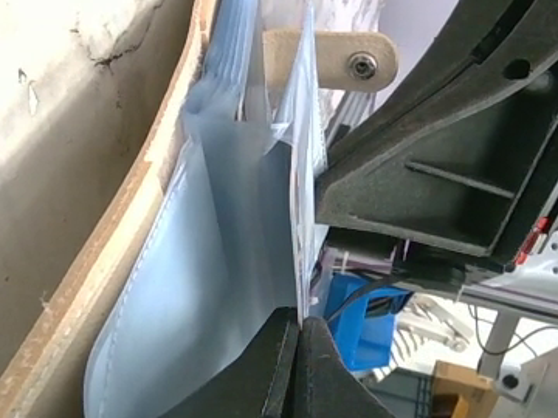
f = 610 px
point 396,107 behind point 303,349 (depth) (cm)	7.6
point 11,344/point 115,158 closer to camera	point 11,344
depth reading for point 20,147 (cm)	10.0
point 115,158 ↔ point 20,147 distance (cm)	3.4
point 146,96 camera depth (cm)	14.1
